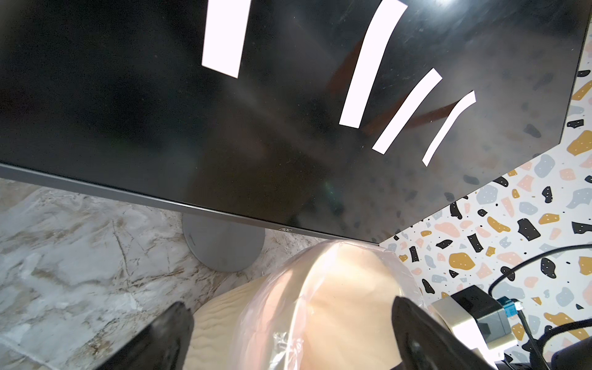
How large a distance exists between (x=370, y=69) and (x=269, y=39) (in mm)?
81

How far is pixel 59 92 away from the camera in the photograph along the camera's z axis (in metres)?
0.125

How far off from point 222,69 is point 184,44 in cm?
2.8

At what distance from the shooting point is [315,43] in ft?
0.450

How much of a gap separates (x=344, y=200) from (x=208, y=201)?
18.7cm

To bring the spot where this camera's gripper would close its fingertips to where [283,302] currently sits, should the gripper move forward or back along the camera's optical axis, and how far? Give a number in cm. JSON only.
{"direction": "forward", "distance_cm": 7.2}

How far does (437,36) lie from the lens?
0.154 m

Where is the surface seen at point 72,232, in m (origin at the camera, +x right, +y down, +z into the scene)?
(-0.319, 0.054, 0.299)

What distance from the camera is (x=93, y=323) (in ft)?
0.921

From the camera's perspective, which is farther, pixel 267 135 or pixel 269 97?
pixel 267 135

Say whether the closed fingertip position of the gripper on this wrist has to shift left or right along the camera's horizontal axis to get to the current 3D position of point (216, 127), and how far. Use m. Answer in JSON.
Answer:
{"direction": "left", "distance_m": 0.062}

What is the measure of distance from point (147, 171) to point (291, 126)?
0.133 meters

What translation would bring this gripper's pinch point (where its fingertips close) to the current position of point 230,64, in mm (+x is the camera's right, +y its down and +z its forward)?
(-37, -120, 26)

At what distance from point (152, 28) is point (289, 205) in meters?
0.208

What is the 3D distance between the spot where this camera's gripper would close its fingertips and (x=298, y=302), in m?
0.070

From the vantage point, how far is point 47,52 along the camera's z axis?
110 millimetres

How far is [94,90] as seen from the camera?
128 millimetres

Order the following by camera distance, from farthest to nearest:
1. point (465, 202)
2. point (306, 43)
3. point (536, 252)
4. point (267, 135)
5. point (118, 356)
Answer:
point (465, 202)
point (536, 252)
point (267, 135)
point (306, 43)
point (118, 356)

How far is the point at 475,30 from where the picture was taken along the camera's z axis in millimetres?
157

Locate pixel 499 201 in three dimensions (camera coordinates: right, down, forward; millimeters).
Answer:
(615, 25, 614)

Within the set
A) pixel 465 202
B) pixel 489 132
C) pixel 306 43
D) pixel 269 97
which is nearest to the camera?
pixel 306 43

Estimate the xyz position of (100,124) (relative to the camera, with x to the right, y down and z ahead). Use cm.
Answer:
(-13.4, -4.4, 14.4)

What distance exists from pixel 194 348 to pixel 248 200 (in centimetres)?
18.6

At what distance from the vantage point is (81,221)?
12.21 inches

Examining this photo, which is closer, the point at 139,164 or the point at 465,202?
the point at 139,164

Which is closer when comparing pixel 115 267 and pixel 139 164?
pixel 139 164

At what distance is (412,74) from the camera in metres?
0.172
